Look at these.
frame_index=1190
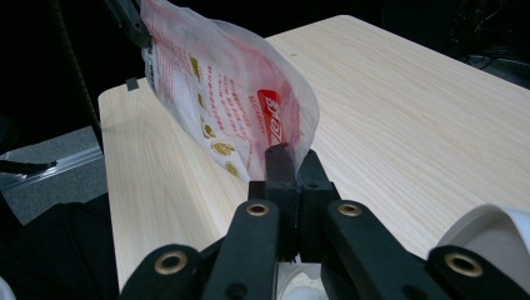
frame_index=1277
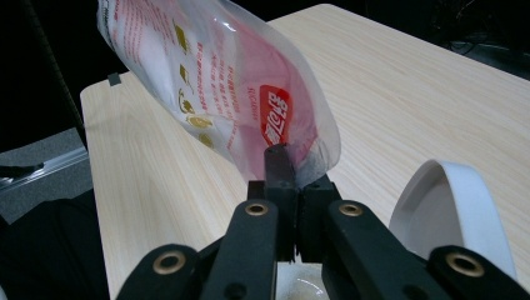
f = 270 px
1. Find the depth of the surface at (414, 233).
around 13.5 centimetres
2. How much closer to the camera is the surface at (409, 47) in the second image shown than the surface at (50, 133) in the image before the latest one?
70.8 centimetres
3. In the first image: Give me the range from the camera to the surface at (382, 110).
around 39.8 centimetres
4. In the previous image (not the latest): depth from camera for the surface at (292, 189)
around 8.1 centimetres
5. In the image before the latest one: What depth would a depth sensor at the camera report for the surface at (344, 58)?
around 51.4 centimetres
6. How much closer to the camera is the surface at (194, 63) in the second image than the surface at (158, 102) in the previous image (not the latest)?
33.2 centimetres
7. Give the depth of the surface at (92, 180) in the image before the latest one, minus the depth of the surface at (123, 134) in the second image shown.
79.2 centimetres
